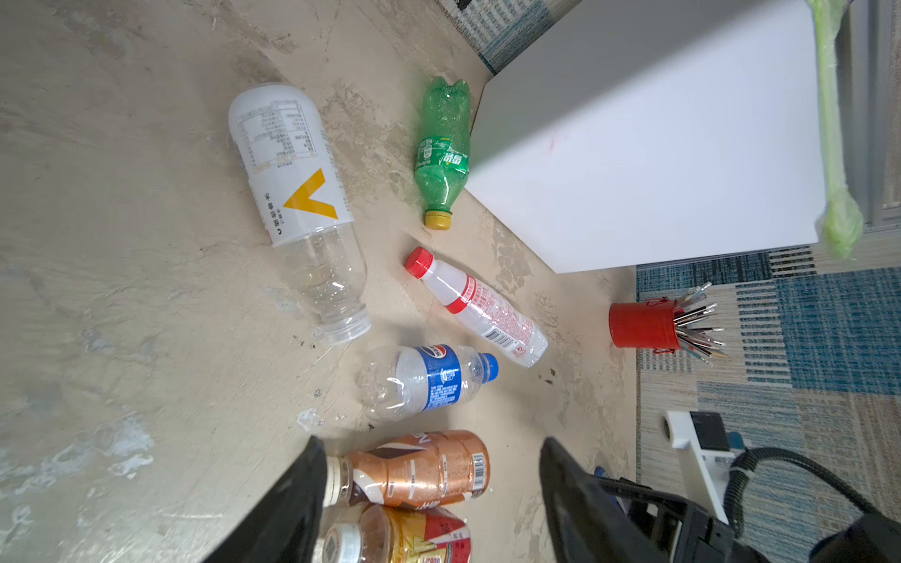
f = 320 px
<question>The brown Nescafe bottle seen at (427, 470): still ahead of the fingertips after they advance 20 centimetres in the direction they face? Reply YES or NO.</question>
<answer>NO</answer>
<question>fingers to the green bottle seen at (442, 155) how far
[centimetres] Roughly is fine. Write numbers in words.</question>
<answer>Thirty-one centimetres</answer>
